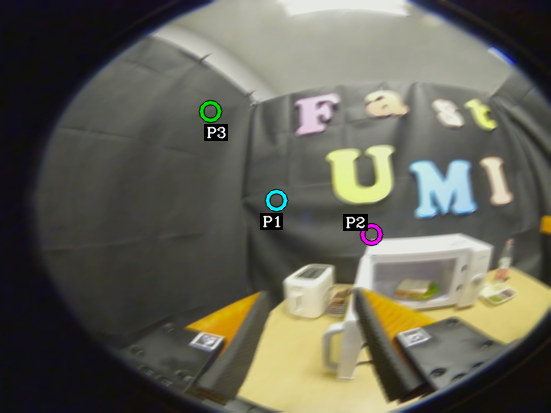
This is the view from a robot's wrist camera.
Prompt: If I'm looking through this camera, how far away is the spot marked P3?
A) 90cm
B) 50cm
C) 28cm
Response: A

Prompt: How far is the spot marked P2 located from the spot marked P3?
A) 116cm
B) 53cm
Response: A

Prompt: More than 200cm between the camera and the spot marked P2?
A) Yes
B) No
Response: B

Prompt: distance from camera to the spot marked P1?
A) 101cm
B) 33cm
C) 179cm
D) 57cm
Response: A

